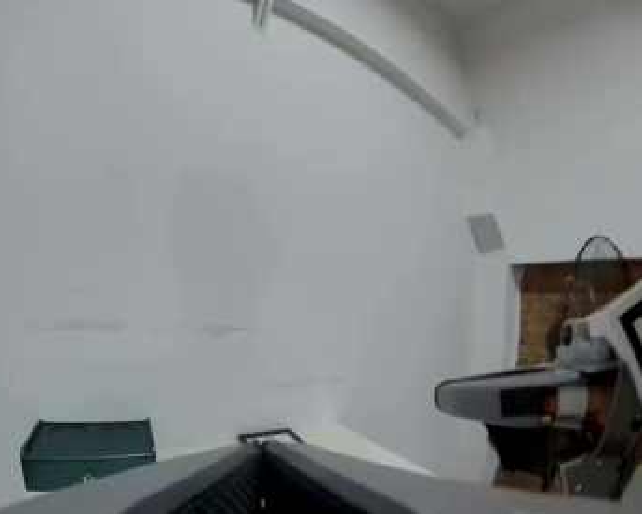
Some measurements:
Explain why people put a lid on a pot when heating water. A lid keeps the heat in, so the water boils faster.
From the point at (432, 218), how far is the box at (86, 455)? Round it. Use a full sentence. The actual distance between the point at (432, 218) and the box at (86, 455) is close to 1.35 m.
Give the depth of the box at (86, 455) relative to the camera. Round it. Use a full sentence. From the lens, the box at (86, 455) is about 0.27 m away.
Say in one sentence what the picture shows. The picture shows a plain white wall in a room, with a dark green box at the lower left and some grey and white equipment on the right.
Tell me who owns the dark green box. Can't tell from the photo.
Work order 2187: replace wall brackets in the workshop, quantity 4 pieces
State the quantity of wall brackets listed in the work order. The work order lists 4 pieces.
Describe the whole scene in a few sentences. A mostly bare white wall with some faint scuff marks fills much of the view, with a pale pipe or duct-like strip running along it near the top. A dark green box sits at the lower left, and grey and white equipment stands on the right in front of a brown area with a round wire-like object. Grey parts, probably the gripper's, reach across the bottom edge.
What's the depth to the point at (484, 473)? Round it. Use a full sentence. The point at (484, 473) lies at roughly 1.20 m from the camera.
